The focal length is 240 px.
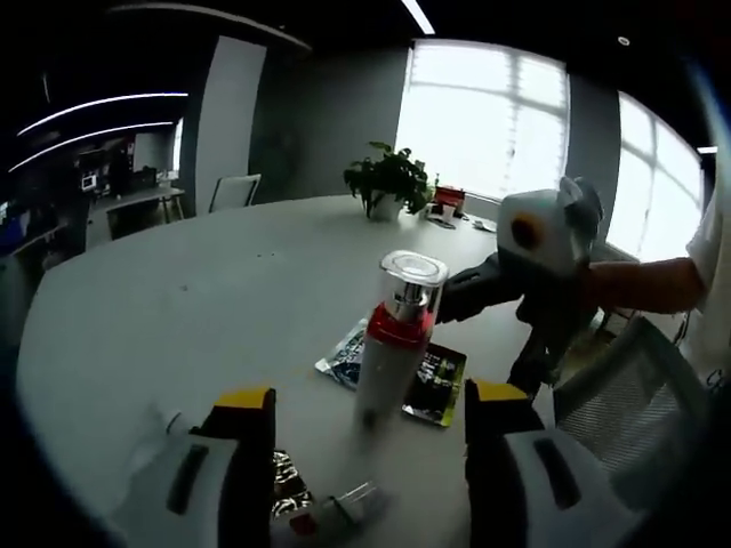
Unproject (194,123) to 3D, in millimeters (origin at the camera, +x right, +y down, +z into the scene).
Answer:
(-1914, -1625, 1708)

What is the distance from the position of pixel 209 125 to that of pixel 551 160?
350.3 centimetres

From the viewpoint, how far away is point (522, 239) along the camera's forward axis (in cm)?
14.6

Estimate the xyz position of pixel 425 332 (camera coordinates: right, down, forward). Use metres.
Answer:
(0.033, 0.036, 0.139)

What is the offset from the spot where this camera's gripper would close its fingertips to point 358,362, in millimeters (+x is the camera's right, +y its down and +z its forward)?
(-12, 55, 146)

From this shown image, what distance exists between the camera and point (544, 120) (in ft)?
4.960

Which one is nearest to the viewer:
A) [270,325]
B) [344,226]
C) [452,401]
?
[452,401]

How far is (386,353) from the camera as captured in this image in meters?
0.138

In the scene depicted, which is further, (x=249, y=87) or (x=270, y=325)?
(x=249, y=87)

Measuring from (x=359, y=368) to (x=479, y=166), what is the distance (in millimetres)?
2381

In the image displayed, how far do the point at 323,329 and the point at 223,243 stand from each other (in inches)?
16.96

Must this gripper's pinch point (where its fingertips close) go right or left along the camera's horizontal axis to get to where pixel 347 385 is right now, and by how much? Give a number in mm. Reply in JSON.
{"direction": "left", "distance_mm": 21}

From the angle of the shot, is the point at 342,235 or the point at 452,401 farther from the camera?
the point at 342,235

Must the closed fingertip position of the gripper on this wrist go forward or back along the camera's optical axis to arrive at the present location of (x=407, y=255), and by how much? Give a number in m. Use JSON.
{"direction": "forward", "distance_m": 0.019}

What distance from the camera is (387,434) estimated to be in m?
0.188

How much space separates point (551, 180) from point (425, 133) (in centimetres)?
137.7

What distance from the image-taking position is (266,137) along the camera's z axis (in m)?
2.672

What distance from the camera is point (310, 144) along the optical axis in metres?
2.667

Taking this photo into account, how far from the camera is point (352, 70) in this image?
2.116 metres

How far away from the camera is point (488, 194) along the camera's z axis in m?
2.091

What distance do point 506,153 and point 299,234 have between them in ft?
7.172

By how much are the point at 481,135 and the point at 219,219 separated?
231.7cm

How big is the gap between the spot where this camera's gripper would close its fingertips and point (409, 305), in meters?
0.041

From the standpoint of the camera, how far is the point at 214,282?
1.246 ft

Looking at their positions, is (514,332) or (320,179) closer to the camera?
(514,332)

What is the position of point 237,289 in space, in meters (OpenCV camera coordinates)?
(-0.232, 0.029, 0.374)

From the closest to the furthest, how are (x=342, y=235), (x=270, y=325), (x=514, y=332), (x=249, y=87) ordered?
(x=270, y=325) → (x=514, y=332) → (x=342, y=235) → (x=249, y=87)
